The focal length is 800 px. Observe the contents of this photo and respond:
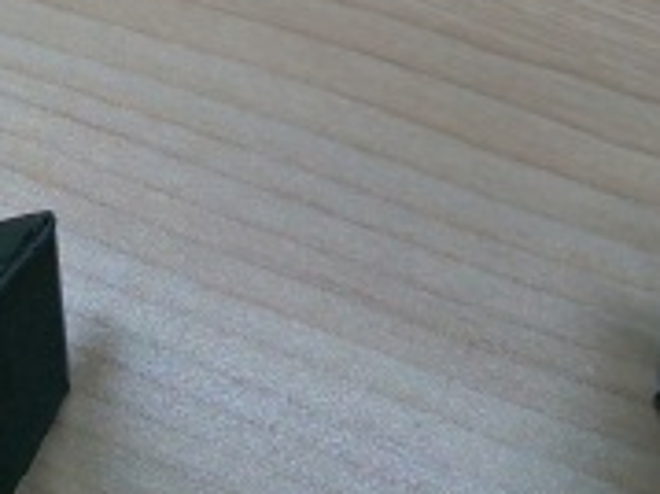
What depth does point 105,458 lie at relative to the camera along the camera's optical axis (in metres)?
0.100

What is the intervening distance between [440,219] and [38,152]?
61mm

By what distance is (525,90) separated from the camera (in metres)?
0.126

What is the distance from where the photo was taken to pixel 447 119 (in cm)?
12.3

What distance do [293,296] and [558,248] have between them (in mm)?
38

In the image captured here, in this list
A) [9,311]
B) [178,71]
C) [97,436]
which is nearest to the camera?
[9,311]

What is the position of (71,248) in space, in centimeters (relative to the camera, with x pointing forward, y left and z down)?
(11.2, 3.7, 0.0)

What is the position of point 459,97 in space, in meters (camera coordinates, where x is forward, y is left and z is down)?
(0.124, -0.020, -0.023)

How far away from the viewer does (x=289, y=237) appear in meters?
0.113

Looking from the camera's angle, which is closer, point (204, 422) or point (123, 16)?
point (204, 422)

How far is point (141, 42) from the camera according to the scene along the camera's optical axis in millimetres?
128

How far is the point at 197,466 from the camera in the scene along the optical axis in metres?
0.100

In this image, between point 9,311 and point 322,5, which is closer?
point 9,311

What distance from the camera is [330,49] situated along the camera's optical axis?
0.420ft

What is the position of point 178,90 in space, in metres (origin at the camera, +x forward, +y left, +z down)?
(0.124, 0.024, -0.025)

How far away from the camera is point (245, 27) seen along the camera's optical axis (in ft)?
0.425

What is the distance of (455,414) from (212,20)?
7.3 cm

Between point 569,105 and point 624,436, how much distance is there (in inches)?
1.99

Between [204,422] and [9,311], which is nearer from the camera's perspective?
[9,311]

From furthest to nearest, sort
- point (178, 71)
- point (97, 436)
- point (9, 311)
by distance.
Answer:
1. point (178, 71)
2. point (97, 436)
3. point (9, 311)

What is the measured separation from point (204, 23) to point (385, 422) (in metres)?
0.070

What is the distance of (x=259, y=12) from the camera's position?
131mm
